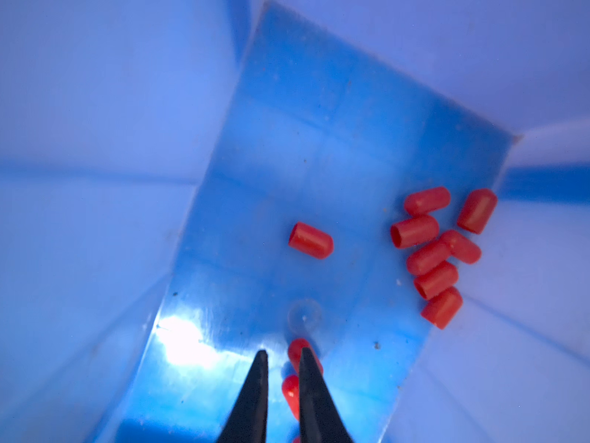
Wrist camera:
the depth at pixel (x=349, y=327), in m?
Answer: around 0.121 m
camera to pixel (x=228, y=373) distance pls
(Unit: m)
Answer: around 0.117 m
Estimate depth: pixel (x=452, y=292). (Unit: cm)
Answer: around 11.8 cm
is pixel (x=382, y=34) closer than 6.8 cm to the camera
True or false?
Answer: false
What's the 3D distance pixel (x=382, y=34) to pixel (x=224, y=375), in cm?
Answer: around 15.2 cm
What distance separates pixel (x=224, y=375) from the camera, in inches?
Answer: around 4.6 in
